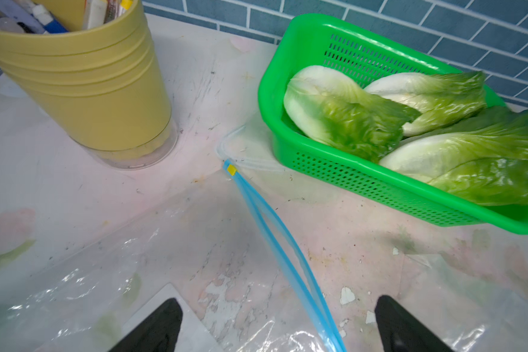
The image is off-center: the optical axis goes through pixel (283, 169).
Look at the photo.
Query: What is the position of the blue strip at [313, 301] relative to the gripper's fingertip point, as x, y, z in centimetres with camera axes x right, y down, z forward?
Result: (4.1, 7.7, 14.0)
